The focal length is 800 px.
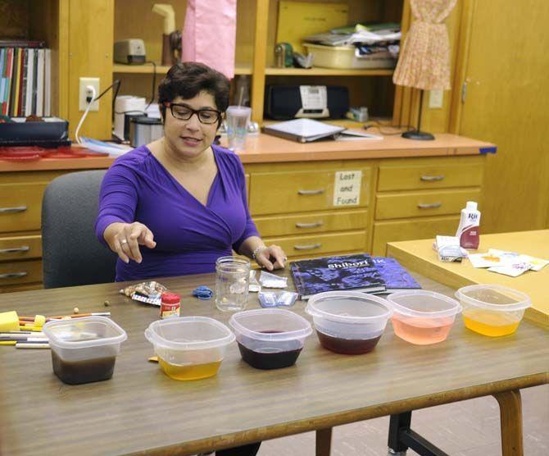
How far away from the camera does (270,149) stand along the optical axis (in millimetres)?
3291

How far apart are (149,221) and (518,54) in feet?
9.03

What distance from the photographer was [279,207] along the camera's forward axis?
11.0 ft

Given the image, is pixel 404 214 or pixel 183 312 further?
pixel 404 214

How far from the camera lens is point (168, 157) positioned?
2.14 m

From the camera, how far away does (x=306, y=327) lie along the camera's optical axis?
153 cm

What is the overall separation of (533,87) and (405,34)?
80 centimetres

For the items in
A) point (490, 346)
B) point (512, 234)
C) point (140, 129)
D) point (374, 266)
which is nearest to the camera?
point (490, 346)

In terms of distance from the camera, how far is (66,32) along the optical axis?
3.13 meters

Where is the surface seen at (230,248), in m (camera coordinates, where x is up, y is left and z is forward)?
(-0.06, 0.12, 2.23)

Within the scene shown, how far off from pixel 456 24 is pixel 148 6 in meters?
1.51

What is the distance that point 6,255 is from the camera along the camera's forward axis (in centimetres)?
290

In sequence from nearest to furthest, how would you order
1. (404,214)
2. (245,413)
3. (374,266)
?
1. (245,413)
2. (374,266)
3. (404,214)

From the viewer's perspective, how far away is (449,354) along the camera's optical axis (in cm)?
161

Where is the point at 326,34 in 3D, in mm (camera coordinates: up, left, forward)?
(988, -266, 4090)

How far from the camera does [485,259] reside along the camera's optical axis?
2.17m

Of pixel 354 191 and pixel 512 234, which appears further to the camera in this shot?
pixel 354 191

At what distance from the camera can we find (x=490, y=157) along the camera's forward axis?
14.1 feet

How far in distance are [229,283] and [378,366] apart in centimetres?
42

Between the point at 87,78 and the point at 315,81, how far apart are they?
143 centimetres

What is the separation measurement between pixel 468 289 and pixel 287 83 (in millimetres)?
2556

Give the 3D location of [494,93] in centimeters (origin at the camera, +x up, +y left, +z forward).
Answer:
(70, -114, 416)

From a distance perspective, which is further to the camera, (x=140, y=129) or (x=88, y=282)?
(x=140, y=129)
